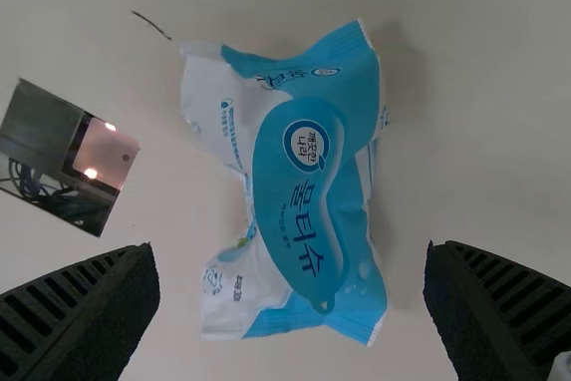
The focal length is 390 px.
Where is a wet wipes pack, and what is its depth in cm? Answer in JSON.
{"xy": [295, 124], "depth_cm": 14.0}
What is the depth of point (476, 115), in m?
0.202
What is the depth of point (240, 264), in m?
0.153
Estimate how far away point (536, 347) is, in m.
0.071
